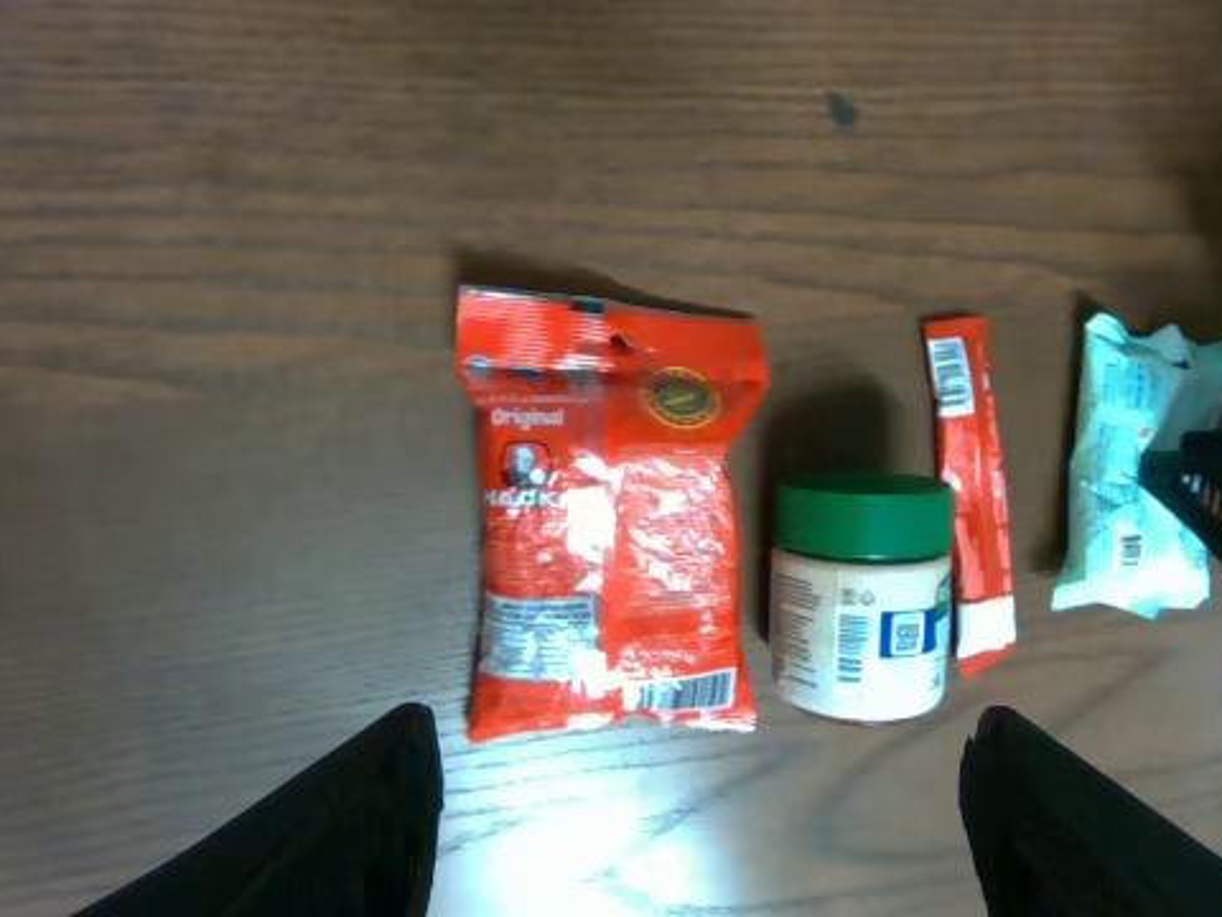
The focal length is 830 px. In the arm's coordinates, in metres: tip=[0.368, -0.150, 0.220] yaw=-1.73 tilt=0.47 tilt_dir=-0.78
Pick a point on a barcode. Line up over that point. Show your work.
Barcode: pixel (703, 691)
Where the gripper would land: (529, 510)
Offset right in the image ~ 0.065 m
Offset up in the image ~ -0.071 m
Image right, in the arm's axes = (cos(yaw), sin(yaw)) = (cos(-1.73), sin(-1.73)) = (-0.159, -0.987)
Image up, in the arm's axes = (-sin(yaw), cos(yaw)) = (0.987, -0.159)
Move = offset right * image right + offset up * image up = 0.065 * (-0.159, -0.987) + (-0.071) * (0.987, -0.159) = (-0.080, -0.053) m
Target = tip + move = (0.368, -0.150) + (-0.080, -0.053) = (0.288, -0.203) m
Distance to move = sqrt((-0.080)**2 + (-0.053)**2) = 0.096 m
Lined up already (within 0.02 m)? 0.096 >= 0.02, so no
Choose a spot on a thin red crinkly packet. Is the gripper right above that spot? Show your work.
Thin red crinkly packet: pixel (614, 385)
Where the gripper would land: (529, 510)
Offset right in the image ~ 0.031 m
Offset up in the image ~ 0.043 m
Image right, in the arm's axes = (cos(yaw), sin(yaw)) = (cos(-1.73), sin(-1.73)) = (-0.159, -0.987)
Image up, in the arm's axes = (-sin(yaw), cos(yaw)) = (0.987, -0.159)
Move = offset right * image right + offset up * image up = 0.031 * (-0.159, -0.987) + 0.043 * (0.987, -0.159) = (0.038, -0.037) m
Target = tip + move = (0.368, -0.150) + (0.038, -0.037) = (0.406, -0.187) m
Distance to move = sqrt(0.038**2 + (-0.037)**2) = 0.053 m
Lined up (within 0.02 m)? 0.053 >= 0.02, so no
